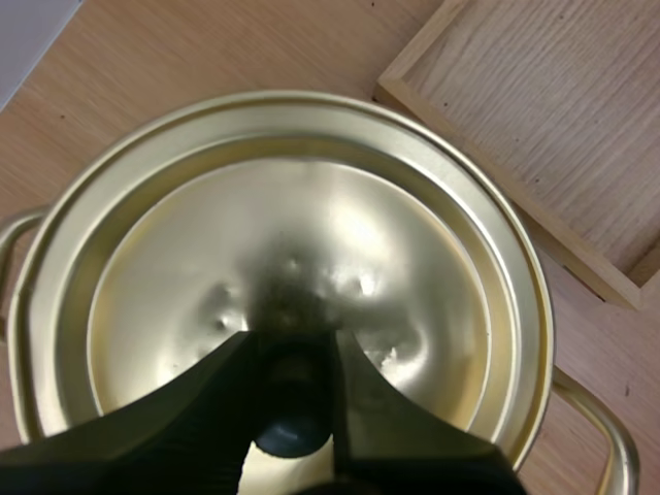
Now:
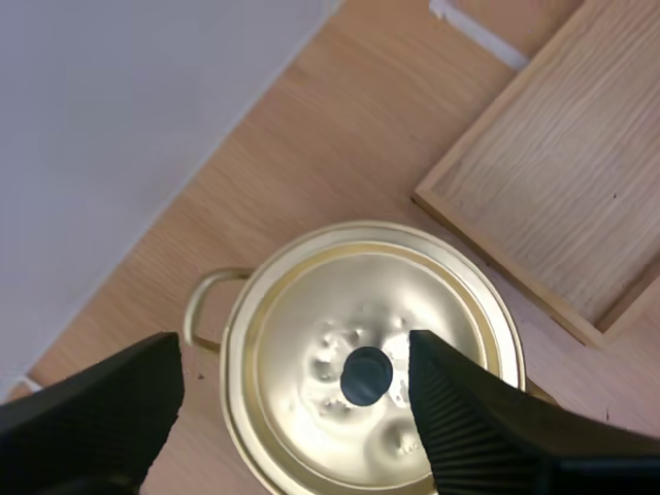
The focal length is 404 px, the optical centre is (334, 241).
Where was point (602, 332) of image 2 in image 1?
[639, 286]
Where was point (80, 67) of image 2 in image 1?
out of view
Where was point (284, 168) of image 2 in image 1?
[179, 52]
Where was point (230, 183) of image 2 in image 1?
[97, 75]
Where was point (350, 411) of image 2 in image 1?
hidden
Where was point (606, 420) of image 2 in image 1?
[624, 396]
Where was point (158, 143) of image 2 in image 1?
out of view
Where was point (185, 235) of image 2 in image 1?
[32, 158]
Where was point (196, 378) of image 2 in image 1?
hidden
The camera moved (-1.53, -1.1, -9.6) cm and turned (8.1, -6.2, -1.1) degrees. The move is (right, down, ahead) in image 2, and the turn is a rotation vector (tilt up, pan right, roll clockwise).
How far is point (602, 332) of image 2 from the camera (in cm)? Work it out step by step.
Match in image 1: (639, 286)
Lens distortion: small
With the camera's turn undone = (639, 286) rotated by (-8.1, 6.2, 1.1) degrees = (723, 360)
Parallax in x = 723 - 602 = 121 px
Pixels from centre = 723 - 334 = 389 px
Depth = (focal length * move right - pixels from centre * move ahead) / parallax = (404 * (-1.53) - 389 * (-9.6)) / 121 = (-618.12 - (-3734.4)) / 121 = 3116.28 / 121 = 25.8 cm
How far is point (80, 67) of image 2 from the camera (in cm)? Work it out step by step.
Match in image 1: out of view, so can't triangulate
Depth ~ 19.6 cm
